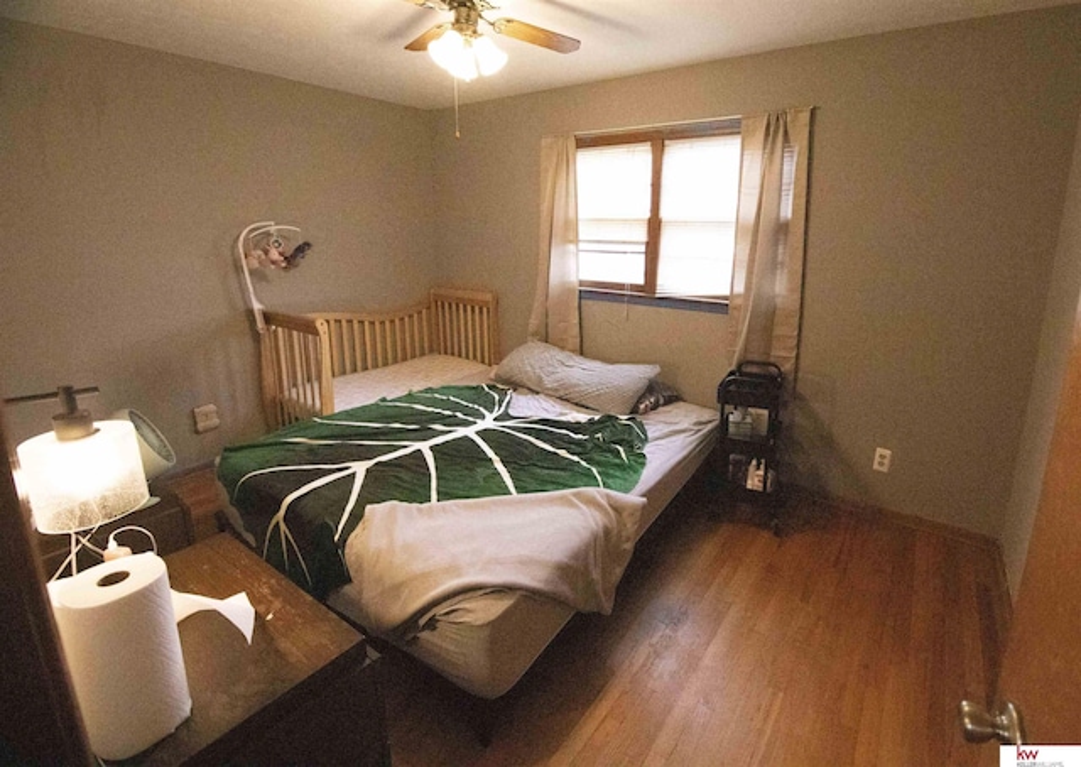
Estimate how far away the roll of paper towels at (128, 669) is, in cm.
81.4
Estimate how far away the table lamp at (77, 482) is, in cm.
97.7
